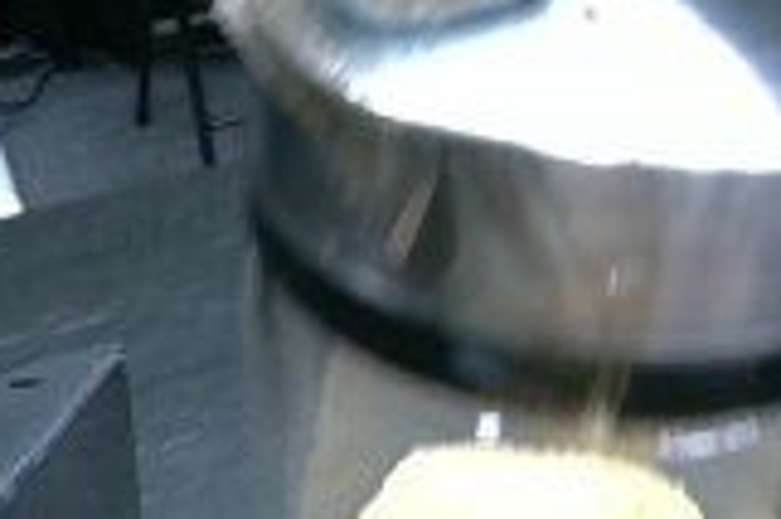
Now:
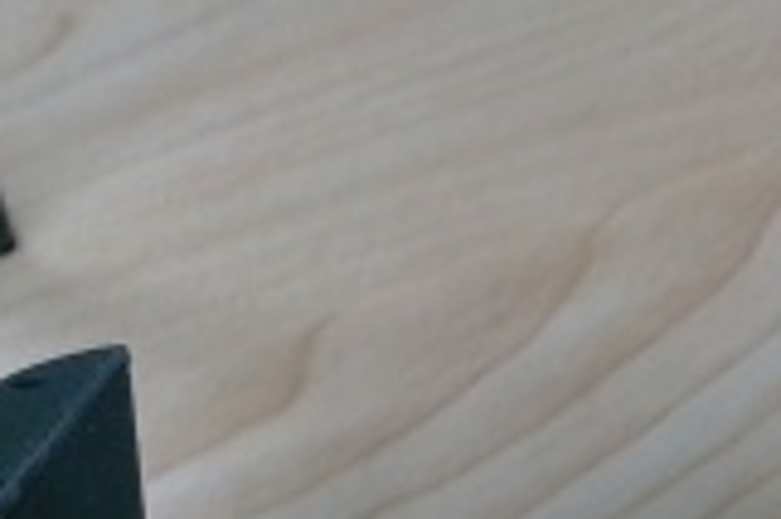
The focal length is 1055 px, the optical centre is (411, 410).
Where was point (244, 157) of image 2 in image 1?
out of view
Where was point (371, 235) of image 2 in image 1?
out of view
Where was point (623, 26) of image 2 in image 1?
out of view
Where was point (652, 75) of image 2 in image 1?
out of view
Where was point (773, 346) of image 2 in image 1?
out of view
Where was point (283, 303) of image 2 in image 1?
out of view
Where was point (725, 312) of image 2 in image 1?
out of view
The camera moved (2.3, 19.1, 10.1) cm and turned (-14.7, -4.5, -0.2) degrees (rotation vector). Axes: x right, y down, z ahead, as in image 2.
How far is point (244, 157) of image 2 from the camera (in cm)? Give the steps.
In image 1: out of view, so can't triangulate
Estimated depth ~ 18.0 cm
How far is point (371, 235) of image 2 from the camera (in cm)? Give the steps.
In image 1: out of view, so can't triangulate
Estimated depth ~ 17.1 cm
